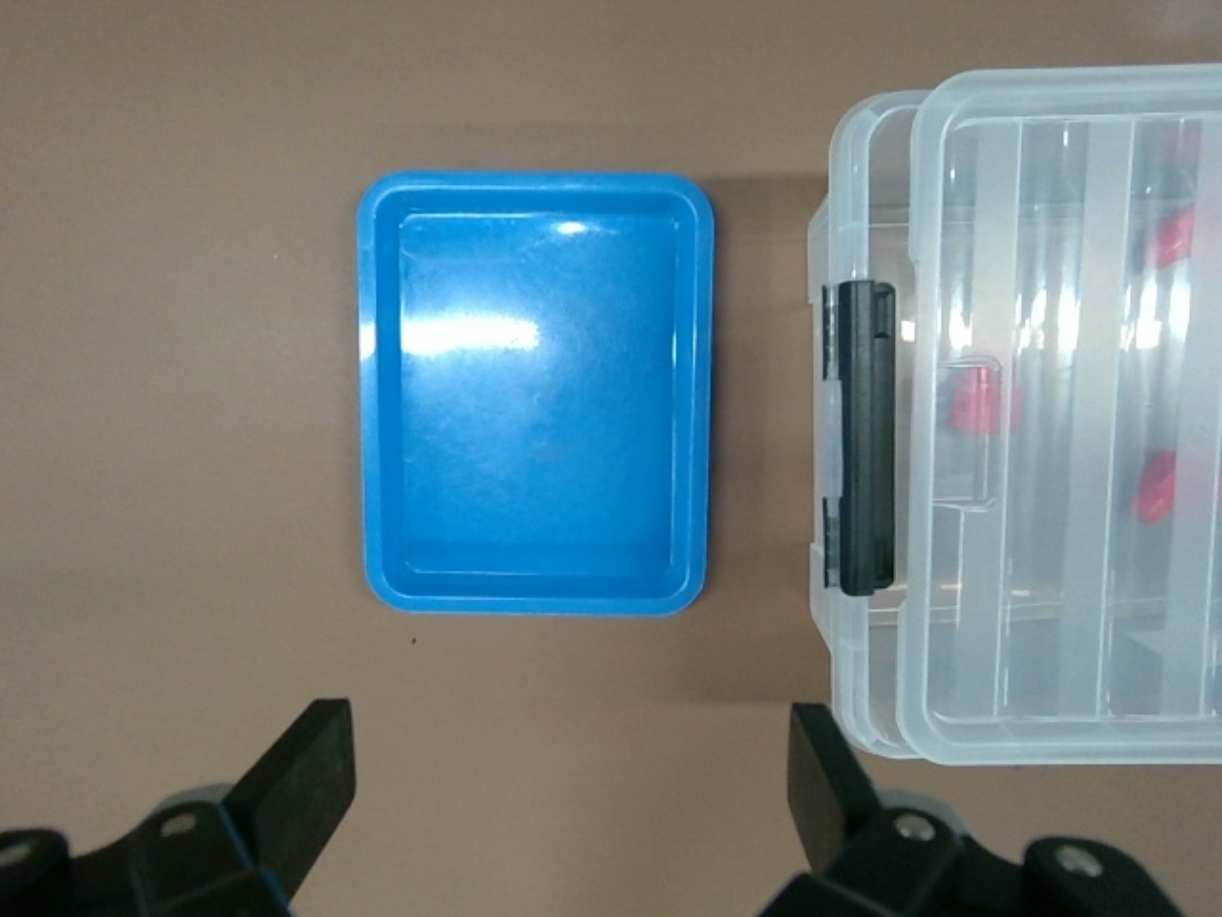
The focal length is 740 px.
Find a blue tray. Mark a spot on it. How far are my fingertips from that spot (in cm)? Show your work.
Where the fingertips would meet: at (570, 746), depth ≈ 16.4 cm
Blue tray: at (537, 306), depth ≈ 57.8 cm
Forward = object depth − fingertip depth = 57.8 − 16.4 = 41.4 cm
Right of the fingertips ≈ -5.2 cm
Down from the fingertips ≈ -18.7 cm
Total distance = √(forward² + right² + down²) = √(41.4² + (-5.2)² + (-18.7)²) = 45.7 cm
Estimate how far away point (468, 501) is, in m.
0.595
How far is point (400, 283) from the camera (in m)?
0.574
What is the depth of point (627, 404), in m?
0.587
